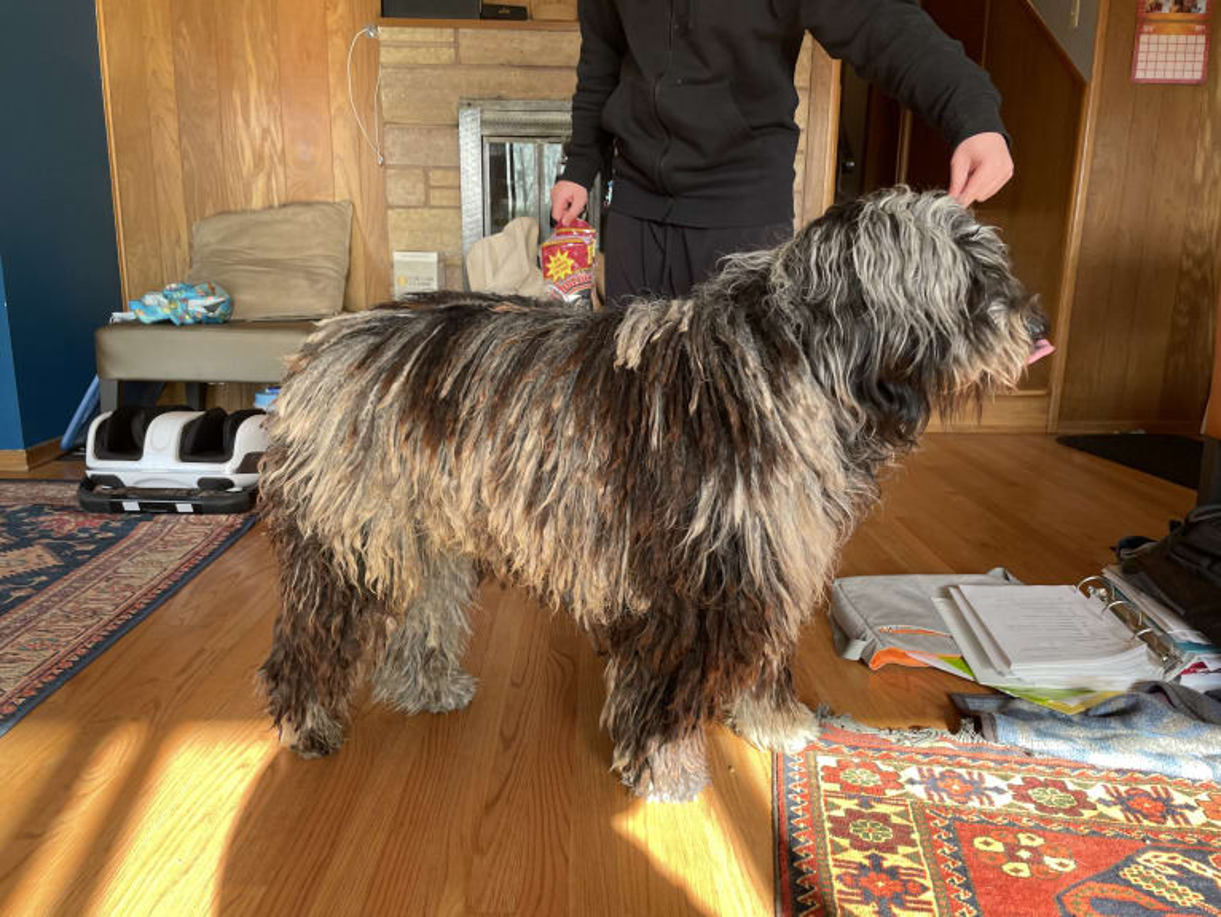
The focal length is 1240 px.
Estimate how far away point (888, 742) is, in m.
1.530
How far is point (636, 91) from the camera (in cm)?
162.0
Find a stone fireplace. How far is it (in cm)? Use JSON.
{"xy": [496, 120], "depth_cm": 315.4}
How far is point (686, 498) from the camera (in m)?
1.246
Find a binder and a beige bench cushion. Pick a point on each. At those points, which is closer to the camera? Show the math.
Binder: pixel (1135, 622), depth ~ 177.0 cm
Beige bench cushion: pixel (198, 351), depth ~ 286.3 cm
Depths: 177.0 < 286.3
Answer: binder
